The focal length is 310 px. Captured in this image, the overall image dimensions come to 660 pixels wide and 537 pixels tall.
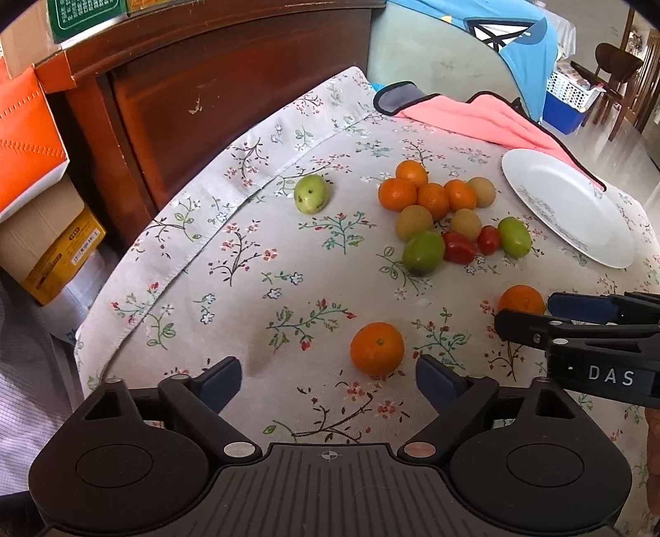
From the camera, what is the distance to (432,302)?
20.2 centimetres

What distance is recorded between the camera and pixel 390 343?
159 millimetres

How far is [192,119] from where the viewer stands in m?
0.216

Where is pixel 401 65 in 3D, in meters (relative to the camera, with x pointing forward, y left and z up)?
(0.429, -0.123, 0.385)

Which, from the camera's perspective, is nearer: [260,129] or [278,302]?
[278,302]

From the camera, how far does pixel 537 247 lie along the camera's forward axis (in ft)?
0.771

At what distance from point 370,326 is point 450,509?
0.129m

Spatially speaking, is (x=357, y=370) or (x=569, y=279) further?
(x=569, y=279)

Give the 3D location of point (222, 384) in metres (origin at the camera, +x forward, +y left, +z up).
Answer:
(0.123, 0.047, -0.042)

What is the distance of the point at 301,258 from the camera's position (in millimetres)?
220

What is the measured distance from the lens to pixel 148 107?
17.3 cm

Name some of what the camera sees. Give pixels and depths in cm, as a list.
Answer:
- blue crate (563, 110): 115.2 cm
- dark wooden headboard (231, 95): 23.9 cm

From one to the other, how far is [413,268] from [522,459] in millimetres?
161

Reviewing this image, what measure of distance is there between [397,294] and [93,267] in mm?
363

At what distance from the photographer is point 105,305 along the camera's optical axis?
0.589 feet

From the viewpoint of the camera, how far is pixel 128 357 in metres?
0.169

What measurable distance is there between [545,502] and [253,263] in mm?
214

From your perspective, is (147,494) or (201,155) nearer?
(147,494)
